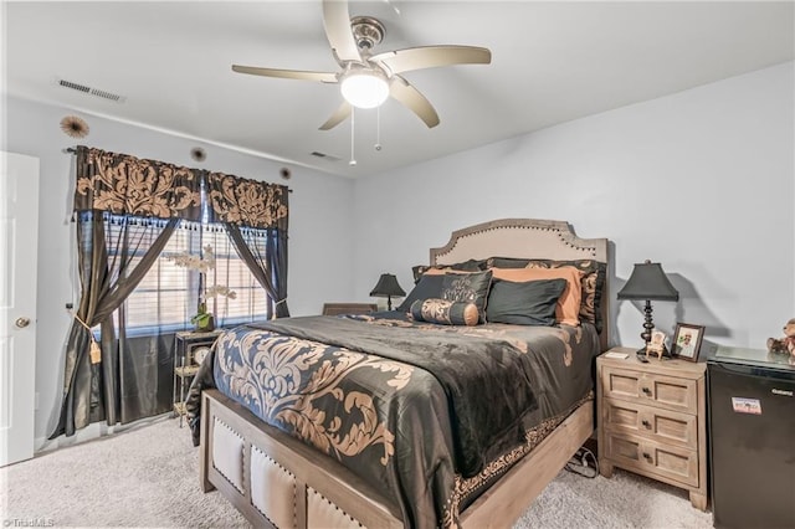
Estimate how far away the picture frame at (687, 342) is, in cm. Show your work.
Edges: (691, 323), (683, 359)
Actual span: about 22.8 cm
Span in pixels = sqrt((691 - 683)^2 + (359 - 323)^2) = 37 px
Focal length: about 360 px
Depth = focal length * actual span / span in pixels = 360 * 22.8 / 37 = 221.8 cm
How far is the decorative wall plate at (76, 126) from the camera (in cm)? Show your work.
Edges: (59, 126), (88, 126)
Actual span: about 22.8 cm
Span in pixels = 88 - 59 = 29 px
Depth = focal length * actual span / span in pixels = 360 * 22.8 / 29 = 283.0 cm
